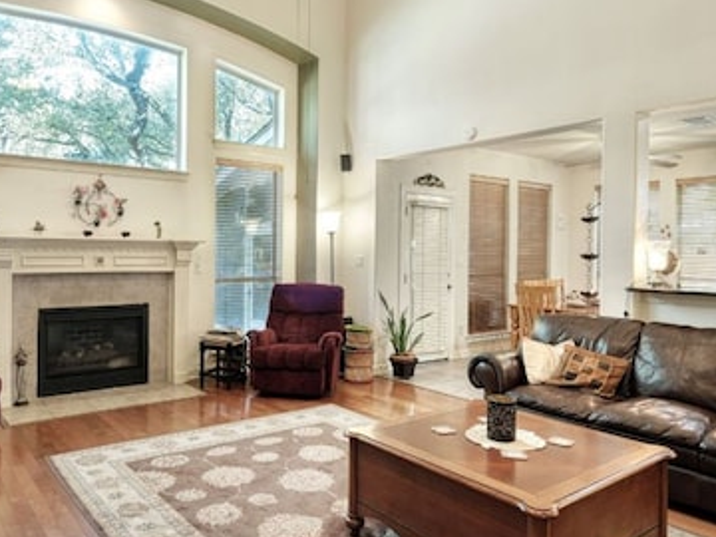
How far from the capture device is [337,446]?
13.4ft

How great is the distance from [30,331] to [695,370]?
16.9 ft

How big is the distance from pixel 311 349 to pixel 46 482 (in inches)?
101

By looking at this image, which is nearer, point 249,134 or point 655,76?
point 655,76

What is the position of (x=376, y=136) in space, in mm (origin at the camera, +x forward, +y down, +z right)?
(6462, -1484, 192)

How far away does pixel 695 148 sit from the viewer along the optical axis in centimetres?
754

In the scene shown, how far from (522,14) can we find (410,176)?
234 centimetres

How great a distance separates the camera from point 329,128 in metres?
6.70

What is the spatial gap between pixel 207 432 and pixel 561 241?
6.60 m

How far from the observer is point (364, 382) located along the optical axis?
614 centimetres

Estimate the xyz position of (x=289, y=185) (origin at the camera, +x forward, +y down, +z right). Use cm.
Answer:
(674, -98, -82)

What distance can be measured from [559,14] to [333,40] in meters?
2.82

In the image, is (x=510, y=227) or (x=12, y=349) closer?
(x=12, y=349)

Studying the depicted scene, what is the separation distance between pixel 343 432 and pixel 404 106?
11.4 feet

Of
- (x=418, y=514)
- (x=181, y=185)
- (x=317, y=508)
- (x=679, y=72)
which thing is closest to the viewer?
(x=418, y=514)

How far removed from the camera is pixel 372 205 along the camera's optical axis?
6.49 metres

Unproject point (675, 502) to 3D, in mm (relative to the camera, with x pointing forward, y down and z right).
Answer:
(3377, 1263, 1706)

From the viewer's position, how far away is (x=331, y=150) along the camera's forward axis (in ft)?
22.1

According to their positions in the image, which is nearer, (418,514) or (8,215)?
(418,514)

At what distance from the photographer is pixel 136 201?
18.3 feet

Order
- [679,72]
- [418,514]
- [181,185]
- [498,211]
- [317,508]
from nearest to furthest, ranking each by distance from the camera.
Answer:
[418,514] < [317,508] < [679,72] < [181,185] < [498,211]

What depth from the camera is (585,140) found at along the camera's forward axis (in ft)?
23.4

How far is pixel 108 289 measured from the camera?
5440 millimetres
